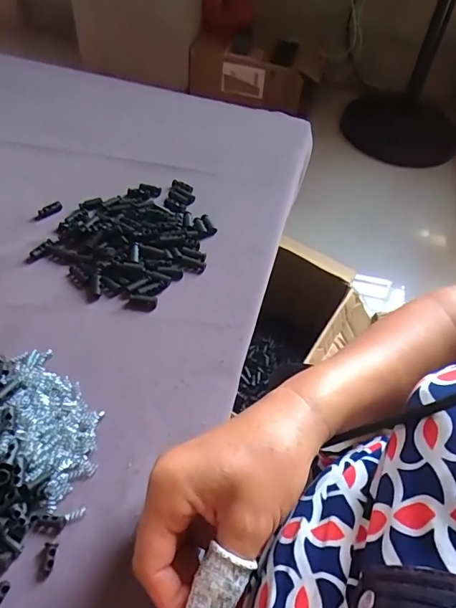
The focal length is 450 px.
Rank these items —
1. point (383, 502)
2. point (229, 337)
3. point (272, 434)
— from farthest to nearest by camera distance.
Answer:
1. point (229, 337)
2. point (272, 434)
3. point (383, 502)

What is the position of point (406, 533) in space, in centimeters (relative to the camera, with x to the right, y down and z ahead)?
(7.6, 9.8, 19.1)

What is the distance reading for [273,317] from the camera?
1.005 metres

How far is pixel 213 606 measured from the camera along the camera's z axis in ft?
0.701

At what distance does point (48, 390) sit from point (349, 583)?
237 millimetres

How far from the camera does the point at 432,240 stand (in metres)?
1.330

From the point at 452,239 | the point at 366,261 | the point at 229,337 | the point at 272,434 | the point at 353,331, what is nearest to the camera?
the point at 272,434

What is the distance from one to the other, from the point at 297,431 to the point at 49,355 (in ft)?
0.699

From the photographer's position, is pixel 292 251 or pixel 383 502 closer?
pixel 383 502

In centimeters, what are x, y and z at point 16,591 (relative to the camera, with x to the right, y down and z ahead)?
(-12.1, 16.5, 25.8)

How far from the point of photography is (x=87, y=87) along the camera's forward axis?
0.671m

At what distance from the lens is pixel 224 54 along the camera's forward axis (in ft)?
5.060

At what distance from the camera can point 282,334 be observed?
102.0 cm

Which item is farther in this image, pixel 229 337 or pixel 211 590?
pixel 229 337

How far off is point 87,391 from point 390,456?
21.9 centimetres

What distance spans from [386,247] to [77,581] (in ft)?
4.524

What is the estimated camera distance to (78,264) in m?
0.419

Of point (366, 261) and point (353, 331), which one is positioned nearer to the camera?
point (353, 331)

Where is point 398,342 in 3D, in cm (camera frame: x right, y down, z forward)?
(12.1, 2.7, 31.8)

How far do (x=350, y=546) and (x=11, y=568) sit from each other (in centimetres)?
19.6

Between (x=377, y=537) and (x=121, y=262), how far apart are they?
301mm

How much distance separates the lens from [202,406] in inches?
13.43

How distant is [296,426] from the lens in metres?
0.249
